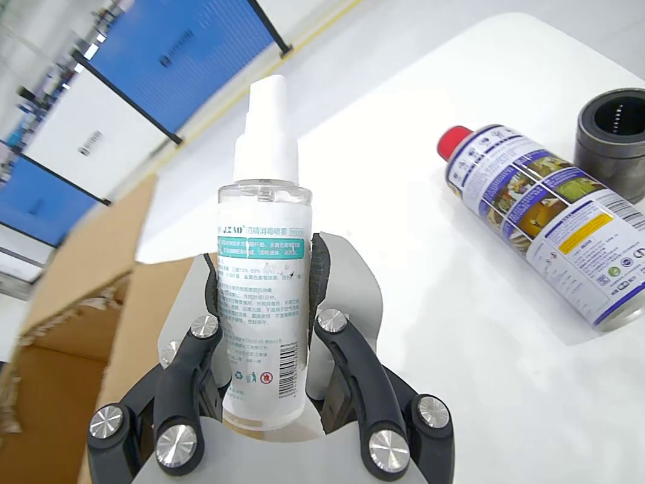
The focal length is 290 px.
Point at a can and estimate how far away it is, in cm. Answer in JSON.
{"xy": [564, 225], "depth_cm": 16.2}
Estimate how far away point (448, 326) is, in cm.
23.7
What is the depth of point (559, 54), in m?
0.28
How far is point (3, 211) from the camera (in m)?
3.54
